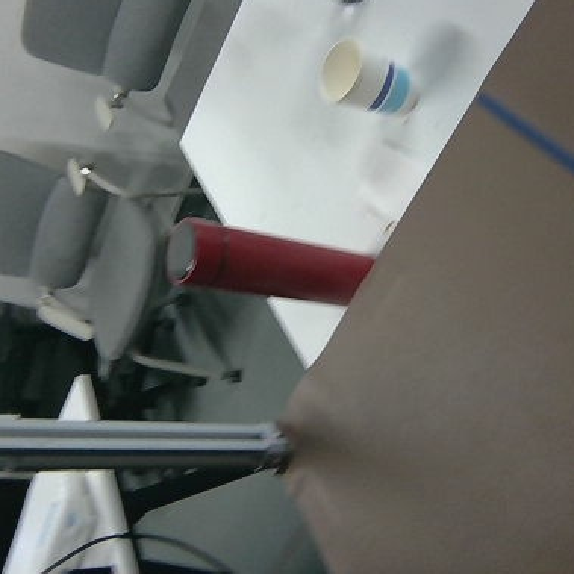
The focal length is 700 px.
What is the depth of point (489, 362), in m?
0.507
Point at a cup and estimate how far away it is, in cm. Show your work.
Pixel: (358, 77)
Edges: (322, 66), (411, 86)
Span in pixels = √((411 - 322)² + (86 - 66)²) = 91 px
True span ≈ 9.9 cm
Distance from the camera = focal length × true span / span in pixels = 700 × 9.9 / 91 = 76.2 cm
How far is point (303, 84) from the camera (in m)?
0.924
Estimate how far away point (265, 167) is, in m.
0.928
